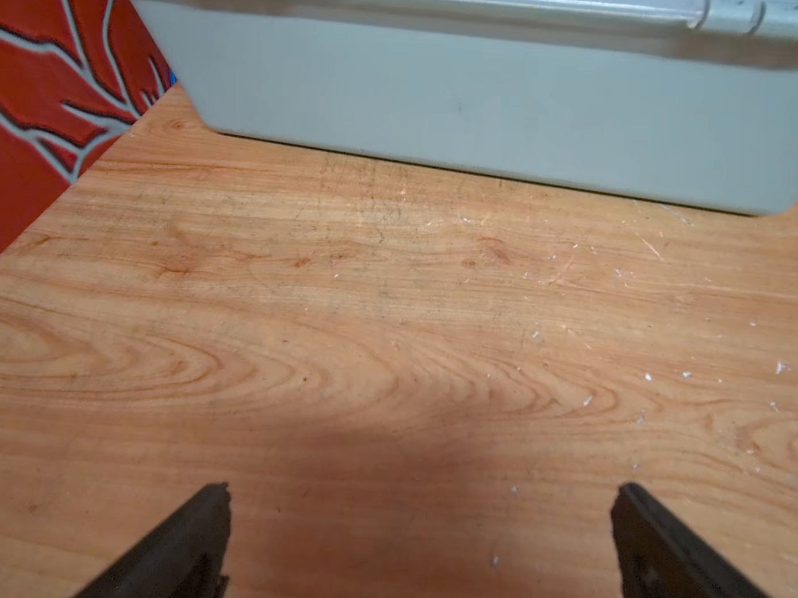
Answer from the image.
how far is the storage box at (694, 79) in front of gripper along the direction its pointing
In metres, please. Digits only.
0.14

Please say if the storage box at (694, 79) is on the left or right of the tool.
right

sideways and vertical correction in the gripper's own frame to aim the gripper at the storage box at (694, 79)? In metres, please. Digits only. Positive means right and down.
[0.13, -0.09]

